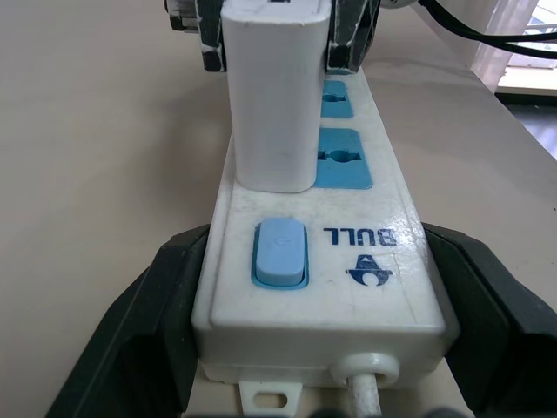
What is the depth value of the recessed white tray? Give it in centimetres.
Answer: No recessed white tray in view, so I can't say.
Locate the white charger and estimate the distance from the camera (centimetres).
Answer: [276, 97], 7.6 centimetres
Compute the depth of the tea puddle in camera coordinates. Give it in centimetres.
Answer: I'd need a view that shows the tea puddle, and this one doesn't.
